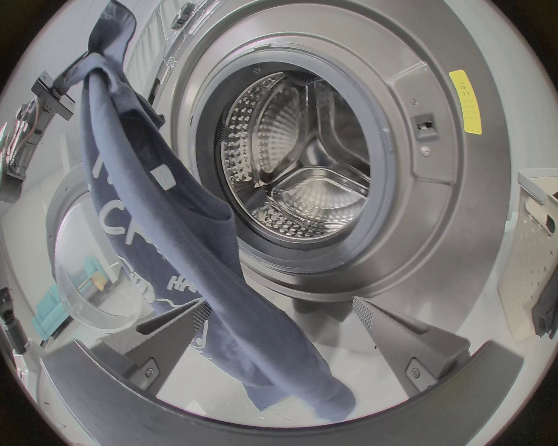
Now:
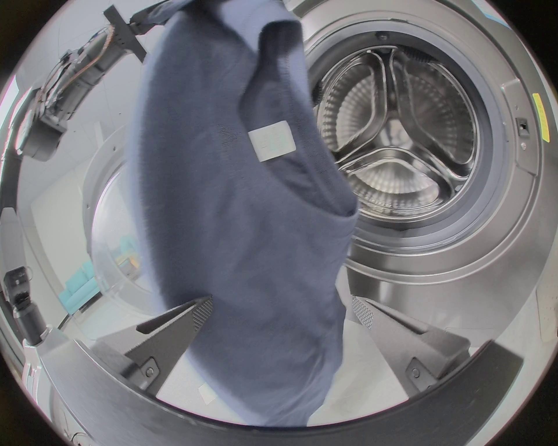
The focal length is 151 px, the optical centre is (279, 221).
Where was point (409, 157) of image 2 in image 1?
[332, 174]
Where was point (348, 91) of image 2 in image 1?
[277, 116]
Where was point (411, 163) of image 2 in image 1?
[336, 180]
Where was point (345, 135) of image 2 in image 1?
[277, 157]
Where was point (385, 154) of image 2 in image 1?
[311, 173]
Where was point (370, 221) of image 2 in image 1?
[281, 243]
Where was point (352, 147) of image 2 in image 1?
[283, 168]
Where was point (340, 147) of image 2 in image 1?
[273, 169]
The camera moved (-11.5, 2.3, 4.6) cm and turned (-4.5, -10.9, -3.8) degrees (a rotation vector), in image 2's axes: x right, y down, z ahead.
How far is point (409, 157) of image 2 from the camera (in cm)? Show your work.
Match in image 1: (332, 174)
Lens distortion: too large to triangulate
Depth by eye ≈ 31.5 cm
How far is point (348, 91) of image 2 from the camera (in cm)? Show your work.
Match in image 1: (277, 116)
Lens distortion: too large to triangulate
Depth by eye ≈ 34.4 cm
